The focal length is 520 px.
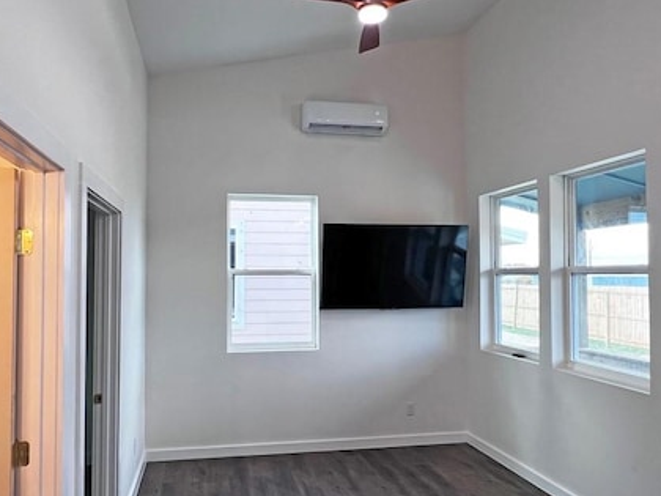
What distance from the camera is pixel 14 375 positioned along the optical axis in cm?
164

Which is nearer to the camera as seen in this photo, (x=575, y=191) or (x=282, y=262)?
(x=575, y=191)

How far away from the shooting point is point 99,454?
2803mm

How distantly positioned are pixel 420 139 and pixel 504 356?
2004 mm

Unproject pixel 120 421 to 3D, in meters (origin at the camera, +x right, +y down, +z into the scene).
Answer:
(-1.21, 0.99, 2.93)

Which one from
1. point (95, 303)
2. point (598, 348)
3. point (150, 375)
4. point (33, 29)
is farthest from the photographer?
point (150, 375)

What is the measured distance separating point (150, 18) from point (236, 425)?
3170 millimetres

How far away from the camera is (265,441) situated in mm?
4397

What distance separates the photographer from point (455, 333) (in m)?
4.85

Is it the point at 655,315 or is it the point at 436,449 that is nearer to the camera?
the point at 655,315

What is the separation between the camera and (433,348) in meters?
4.79

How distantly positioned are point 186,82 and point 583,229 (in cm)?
324

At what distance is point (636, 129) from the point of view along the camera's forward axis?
3087 mm

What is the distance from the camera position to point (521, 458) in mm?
4066

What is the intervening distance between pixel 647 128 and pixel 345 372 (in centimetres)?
284

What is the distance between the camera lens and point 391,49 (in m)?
4.77

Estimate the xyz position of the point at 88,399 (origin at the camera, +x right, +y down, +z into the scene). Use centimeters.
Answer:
(-168, 105, 352)

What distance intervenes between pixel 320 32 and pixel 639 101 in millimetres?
2208

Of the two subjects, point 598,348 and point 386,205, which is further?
point 386,205

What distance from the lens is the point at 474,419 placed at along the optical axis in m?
4.73

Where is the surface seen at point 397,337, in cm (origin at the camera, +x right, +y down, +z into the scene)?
(58, 80, 471)

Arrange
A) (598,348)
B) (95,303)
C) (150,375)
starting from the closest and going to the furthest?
(95,303)
(598,348)
(150,375)

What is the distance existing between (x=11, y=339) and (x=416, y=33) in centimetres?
410
